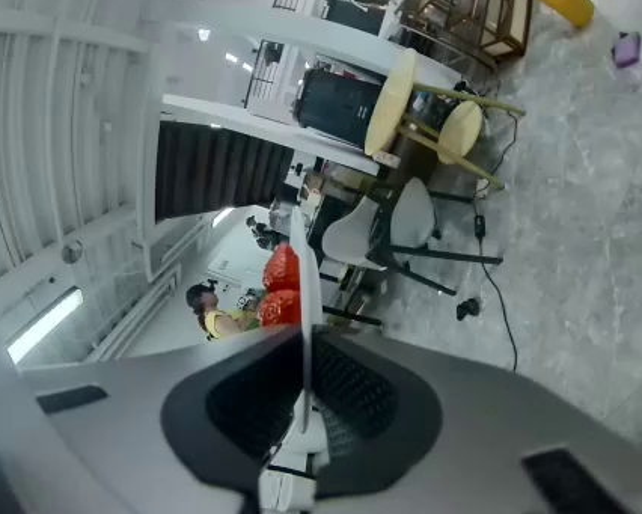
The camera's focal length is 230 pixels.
How far is the surface at (109, 234) from where the picture was taken? 1.72 m
Say which is more distant from the camera: the surface at (379, 68) or the surface at (291, 183). the surface at (291, 183)
Under 1.1 m from the camera, the surface at (332, 159)? Return a boolean. false
Is it the surface at (446, 287) or the surface at (154, 110) that's closer to the camera? the surface at (446, 287)
Find the distance between the surface at (110, 143) and the camera. 1.40 m
Distance between the surface at (379, 68) and the surface at (110, 143) please 2.43 m
Kindly provide the distance between the surface at (109, 234) and the surface at (154, 110). 1.30 m
